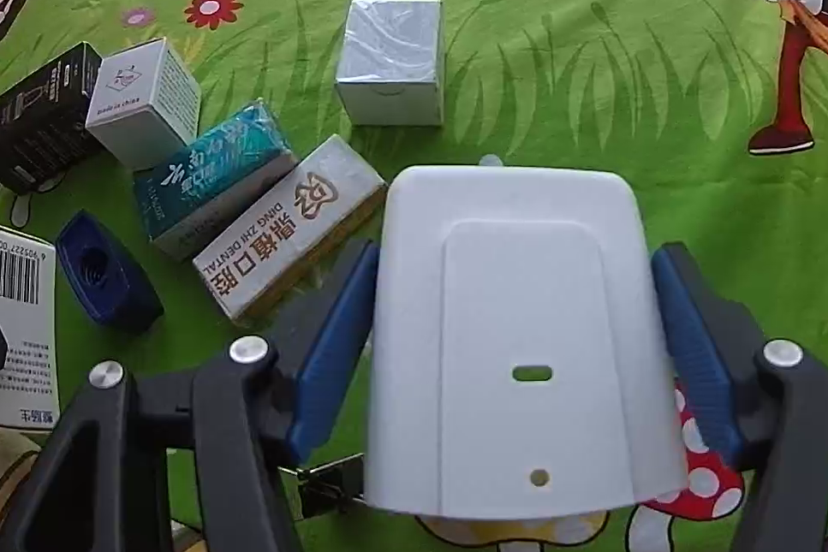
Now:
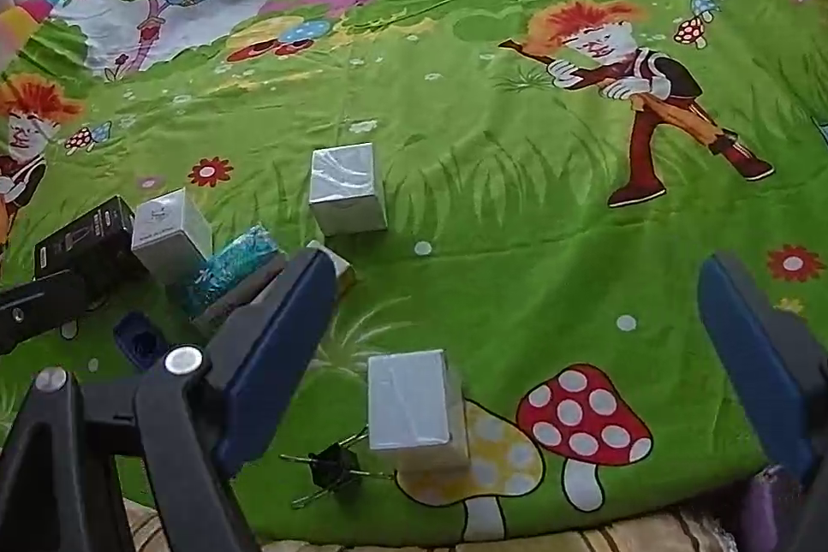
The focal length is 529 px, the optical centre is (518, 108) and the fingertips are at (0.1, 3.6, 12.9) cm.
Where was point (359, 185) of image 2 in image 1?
[411, 64]
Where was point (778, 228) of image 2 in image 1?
out of view
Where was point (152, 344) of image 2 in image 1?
[103, 268]
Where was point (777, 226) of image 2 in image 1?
out of view
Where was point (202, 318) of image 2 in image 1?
[168, 237]
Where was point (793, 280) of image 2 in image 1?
out of view
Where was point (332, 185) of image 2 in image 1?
[373, 59]
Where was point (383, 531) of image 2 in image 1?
out of view
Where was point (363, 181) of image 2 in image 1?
[418, 59]
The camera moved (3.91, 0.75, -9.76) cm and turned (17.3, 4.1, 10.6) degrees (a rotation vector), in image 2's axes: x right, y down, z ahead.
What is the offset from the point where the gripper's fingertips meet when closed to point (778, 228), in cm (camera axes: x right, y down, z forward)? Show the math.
In image 1: out of view, so can't triangulate
Depth ~ 28.4 cm
Right of the camera ~ 15.6 cm
Down from the camera ~ 7.3 cm
From the fingertips = (right, down, depth) - fingertips = (15.6, 7.3, 28.4) - (0.1, 3.6, 12.9) = (15.5, 3.7, 15.5) cm
Between the fingers? no
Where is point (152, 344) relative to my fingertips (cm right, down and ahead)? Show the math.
In image 1: (103, 268)
Lens distortion: large, but it has little effect on this depth
With the camera's turn undone = (103, 268) rotated by (-17.3, -4.1, -10.6) degrees = (12, 591)
Parallax in y = 591 - 344 = 247 px
Pixels from centre = 591 - 108 = 483 px
Depth = (focal length * move down - pixels from centre * move ahead) / parallax = (529 * 0.75 - 483 * (-9.76)) / 247 = (396.75 - (-4714.08)) / 247 = 5110.83 / 247 = 20.7 cm
Right of the camera ~ -19.2 cm
Down from the camera ~ 12.4 cm
From the fingertips = (right, down, depth) - fingertips = (-19.2, 12.4, 20.7) - (0.1, 3.6, 12.9) = (-19.3, 8.8, 7.8) cm
Between the fingers? no
